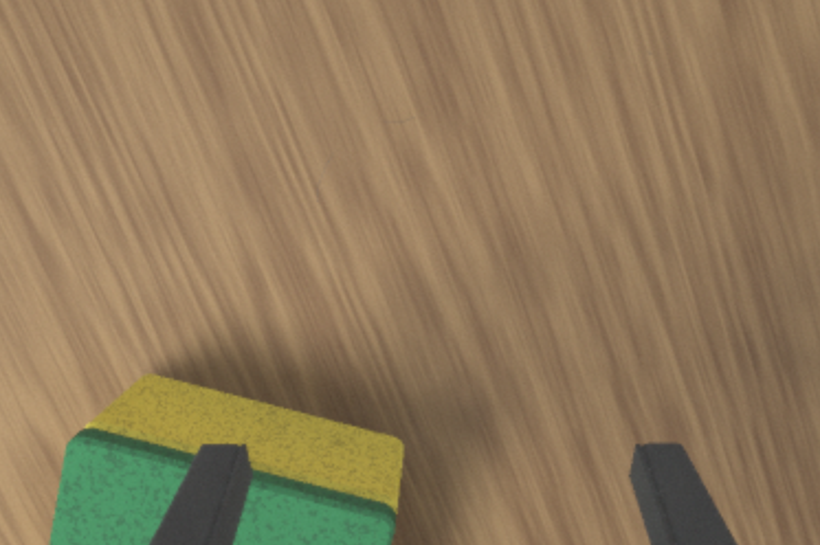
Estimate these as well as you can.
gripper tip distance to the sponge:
44 millimeters
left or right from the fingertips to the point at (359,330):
left
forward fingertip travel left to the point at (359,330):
47 millimeters
